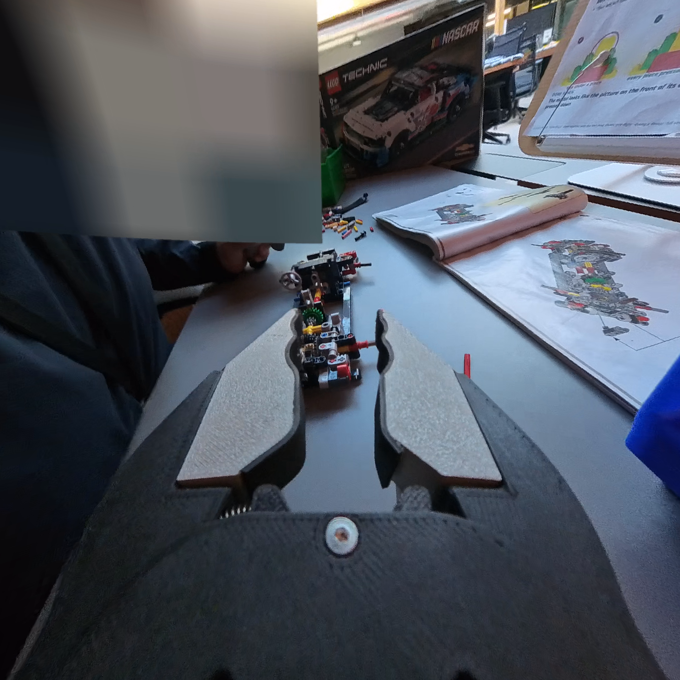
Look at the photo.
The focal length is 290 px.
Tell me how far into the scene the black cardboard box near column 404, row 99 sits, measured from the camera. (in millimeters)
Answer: 715 mm
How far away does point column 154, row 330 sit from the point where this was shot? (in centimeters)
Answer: 34.2 cm
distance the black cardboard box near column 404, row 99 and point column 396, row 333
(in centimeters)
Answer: 86.0 cm
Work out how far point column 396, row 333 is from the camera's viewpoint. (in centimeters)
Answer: 11.5 cm
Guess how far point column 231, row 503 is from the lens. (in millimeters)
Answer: 61 mm
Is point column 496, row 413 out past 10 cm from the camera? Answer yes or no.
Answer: no
